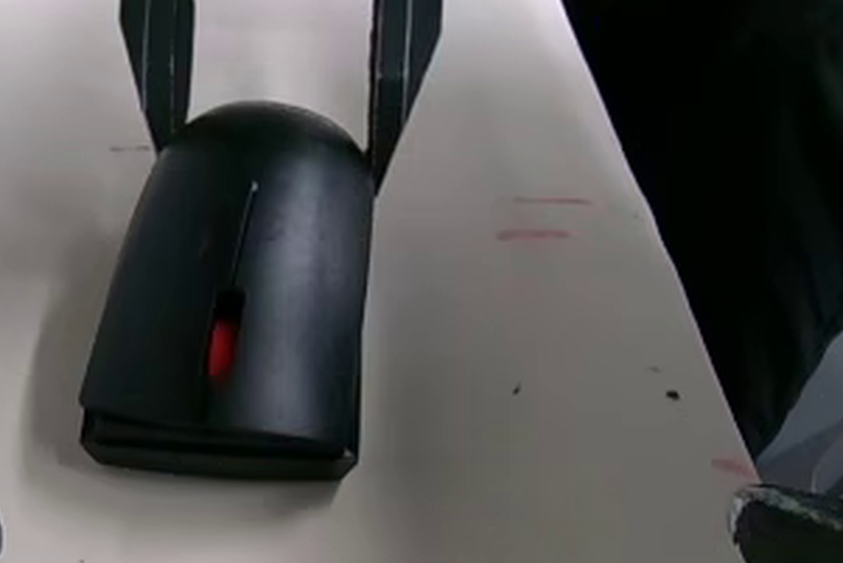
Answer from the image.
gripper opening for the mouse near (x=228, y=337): 2 inches
